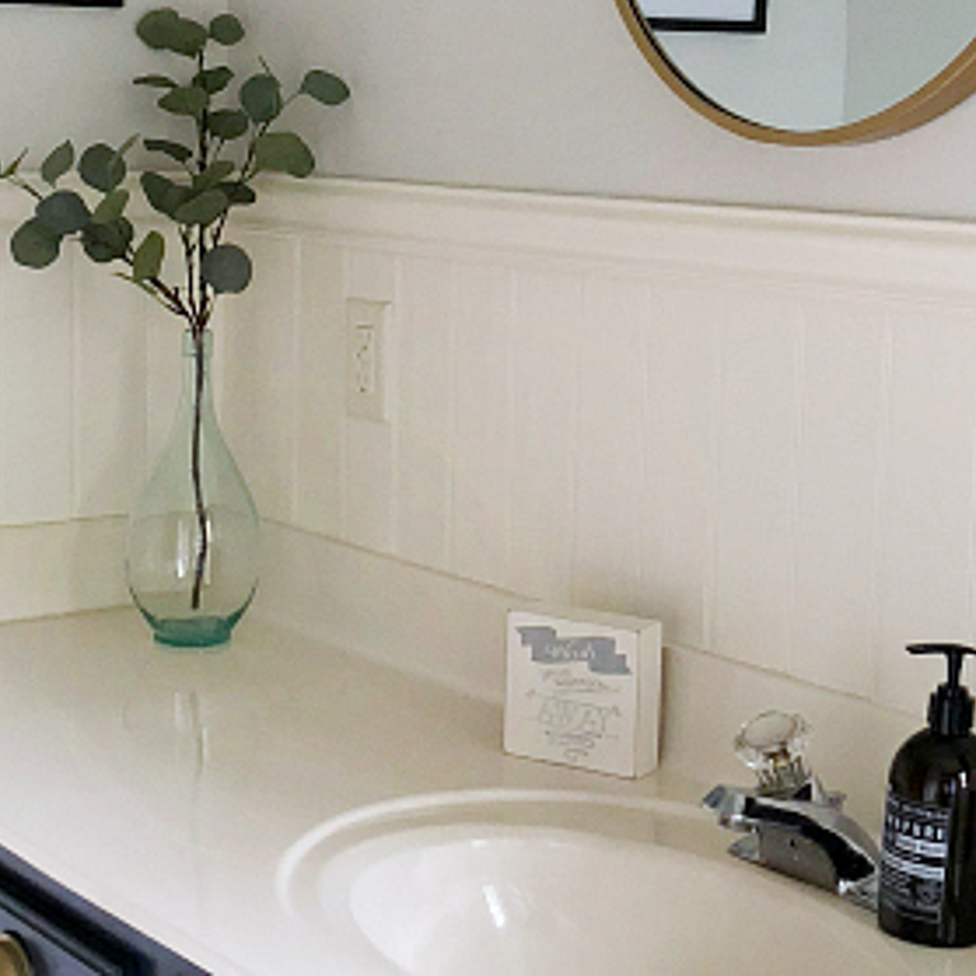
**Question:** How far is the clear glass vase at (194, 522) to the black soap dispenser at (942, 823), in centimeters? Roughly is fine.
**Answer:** around 93 cm

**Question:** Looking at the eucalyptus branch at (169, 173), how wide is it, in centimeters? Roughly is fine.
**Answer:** around 35 cm

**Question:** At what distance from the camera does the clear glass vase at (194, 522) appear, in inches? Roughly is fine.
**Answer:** around 113 in

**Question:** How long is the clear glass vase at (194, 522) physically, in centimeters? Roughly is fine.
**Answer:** around 30 cm

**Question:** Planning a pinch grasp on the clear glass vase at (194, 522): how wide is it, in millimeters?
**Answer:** around 125 mm

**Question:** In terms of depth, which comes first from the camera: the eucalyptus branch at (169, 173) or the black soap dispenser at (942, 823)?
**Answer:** the black soap dispenser

